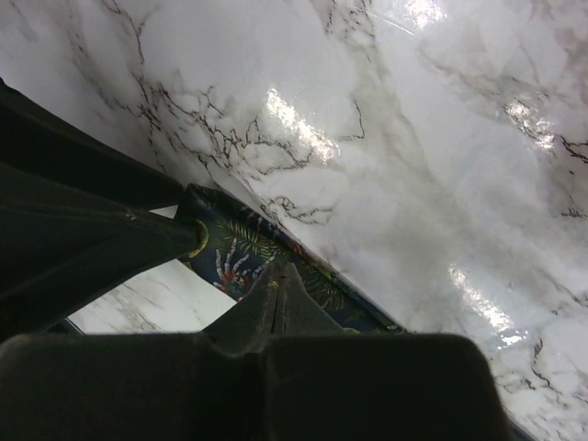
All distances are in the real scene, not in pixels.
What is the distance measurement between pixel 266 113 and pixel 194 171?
5.0 cm

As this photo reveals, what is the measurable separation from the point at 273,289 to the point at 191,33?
11.6 centimetres

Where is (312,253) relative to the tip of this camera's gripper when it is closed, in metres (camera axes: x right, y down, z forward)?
(0.014, -0.005, 0.027)

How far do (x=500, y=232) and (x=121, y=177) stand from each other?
163 mm

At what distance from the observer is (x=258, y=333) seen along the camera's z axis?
0.257 feet

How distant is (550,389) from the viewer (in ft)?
0.536

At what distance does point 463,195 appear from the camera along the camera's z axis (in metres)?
0.143

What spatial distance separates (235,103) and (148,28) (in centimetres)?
5.1

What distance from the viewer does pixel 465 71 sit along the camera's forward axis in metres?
0.126

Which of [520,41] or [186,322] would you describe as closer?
[520,41]

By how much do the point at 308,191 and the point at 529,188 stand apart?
3.45 inches

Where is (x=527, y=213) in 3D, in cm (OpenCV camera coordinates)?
(8.9, -0.3, 13.8)

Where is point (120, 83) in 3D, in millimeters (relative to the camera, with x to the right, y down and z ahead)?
(-85, -68, 174)

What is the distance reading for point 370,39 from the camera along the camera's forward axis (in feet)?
0.434

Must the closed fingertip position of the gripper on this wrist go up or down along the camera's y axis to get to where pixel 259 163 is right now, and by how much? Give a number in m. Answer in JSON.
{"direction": "up", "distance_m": 0.047}

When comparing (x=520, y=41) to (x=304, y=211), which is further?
(x=304, y=211)

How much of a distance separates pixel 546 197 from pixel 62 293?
188 millimetres

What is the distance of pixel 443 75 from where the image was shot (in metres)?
0.129

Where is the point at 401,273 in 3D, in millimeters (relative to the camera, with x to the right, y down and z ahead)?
(48, 23, 165)

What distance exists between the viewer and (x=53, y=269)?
12.7 cm

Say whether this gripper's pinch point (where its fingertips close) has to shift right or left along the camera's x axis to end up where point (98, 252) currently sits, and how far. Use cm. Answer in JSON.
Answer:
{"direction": "left", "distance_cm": 6.9}

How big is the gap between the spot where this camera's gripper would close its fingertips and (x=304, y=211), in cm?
3.3

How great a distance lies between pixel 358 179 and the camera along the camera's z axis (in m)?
0.154

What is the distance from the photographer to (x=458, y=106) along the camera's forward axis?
13.1 centimetres

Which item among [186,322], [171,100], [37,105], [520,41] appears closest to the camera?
[520,41]

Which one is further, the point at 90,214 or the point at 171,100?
the point at 171,100

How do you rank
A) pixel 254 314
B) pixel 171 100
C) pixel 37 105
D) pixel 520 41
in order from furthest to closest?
pixel 171 100, pixel 37 105, pixel 520 41, pixel 254 314
